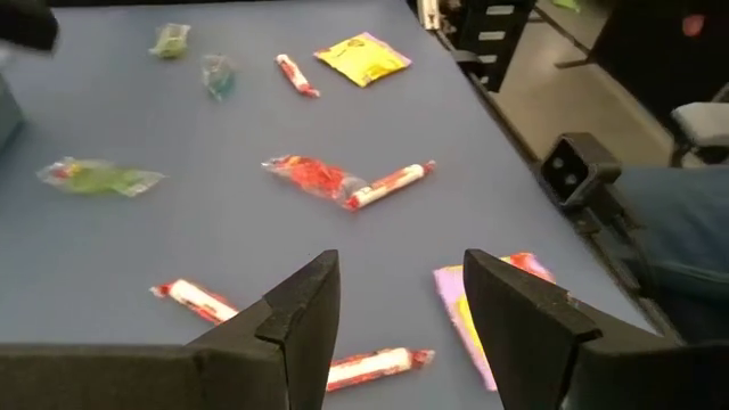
**Question:** One person says the wrapper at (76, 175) is left of the yellow packet at (360, 57) in the camera view; another says right. Which word did the correct person use: right or left?
**Answer:** left

**Question:** If something were placed exactly halfway between the wrapper and the yellow packet at (360, 57), would it appear to the right of the wrapper?
**Answer:** yes

**Question:** If you rotated this photo by 180 degrees, would the wrapper be the lower of the two, compared with the yellow packet at (360, 57)?
**Answer:** no

**Question:** Were both items moved onto the same ray from the camera without changing their distances, which would be the occluded one, the yellow packet at (360, 57) or the wrapper?
**Answer:** the yellow packet

**Question:** Moving at the same steady speed straight from the camera, which could the gripper reach last, the yellow packet at (360, 57) or the wrapper?
**Answer:** the yellow packet

